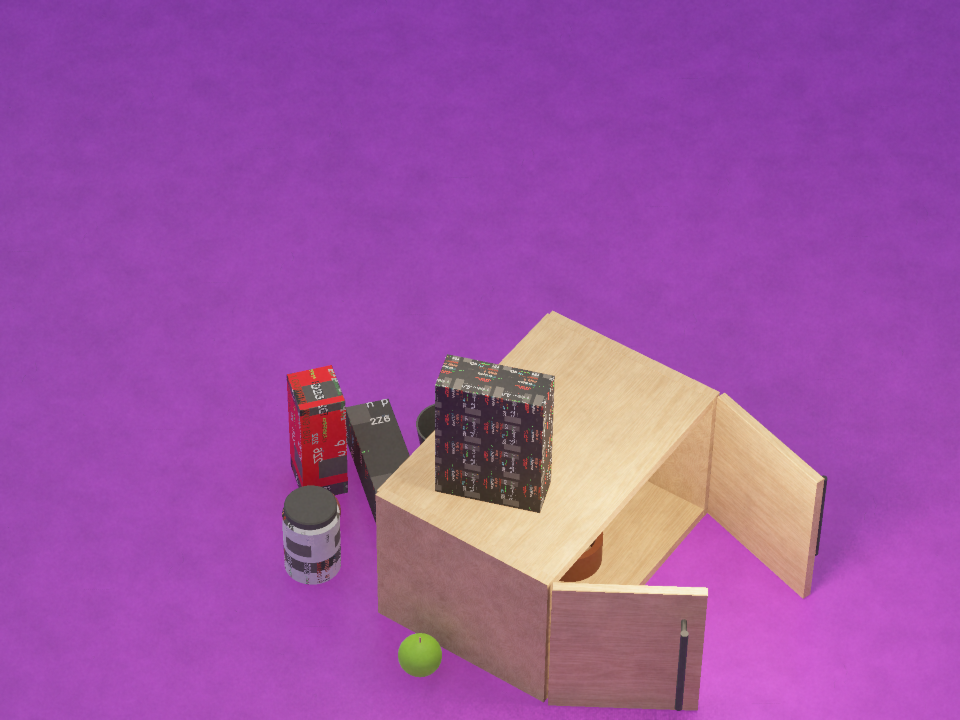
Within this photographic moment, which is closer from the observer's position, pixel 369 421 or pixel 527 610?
pixel 527 610

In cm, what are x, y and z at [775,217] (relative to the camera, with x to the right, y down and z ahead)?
(47.3, -22.8, 535.0)

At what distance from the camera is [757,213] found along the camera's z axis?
535.6 centimetres

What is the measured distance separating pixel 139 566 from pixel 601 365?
72.8 centimetres

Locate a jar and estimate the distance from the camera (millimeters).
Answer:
[311,535], 4720 millimeters

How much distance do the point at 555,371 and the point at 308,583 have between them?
1.535 feet

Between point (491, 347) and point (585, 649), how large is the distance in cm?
72.5

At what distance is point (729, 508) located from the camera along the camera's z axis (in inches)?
190.66

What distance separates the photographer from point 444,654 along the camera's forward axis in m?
4.71

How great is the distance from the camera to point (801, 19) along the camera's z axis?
18.681 ft

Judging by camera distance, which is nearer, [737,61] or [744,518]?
[744,518]

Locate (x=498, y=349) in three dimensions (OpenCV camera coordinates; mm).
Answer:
(28, -16, 5137)

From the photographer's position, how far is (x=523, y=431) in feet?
14.63

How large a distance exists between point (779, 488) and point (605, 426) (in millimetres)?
261

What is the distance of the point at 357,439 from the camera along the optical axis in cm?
490.2

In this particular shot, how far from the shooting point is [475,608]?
4.61m

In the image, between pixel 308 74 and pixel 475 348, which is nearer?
pixel 475 348

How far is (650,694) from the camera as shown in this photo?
4.62 metres
